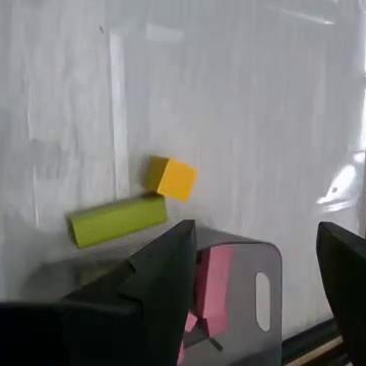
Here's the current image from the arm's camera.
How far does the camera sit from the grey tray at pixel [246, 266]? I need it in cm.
Approx. 36.8 cm.
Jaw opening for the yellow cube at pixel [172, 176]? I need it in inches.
Approx. 1.3 in.
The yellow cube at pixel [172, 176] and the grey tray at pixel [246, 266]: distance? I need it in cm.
Approx. 15.3 cm.
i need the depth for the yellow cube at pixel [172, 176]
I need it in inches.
Approx. 10.7 in.
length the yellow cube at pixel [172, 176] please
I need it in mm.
Approx. 45 mm.
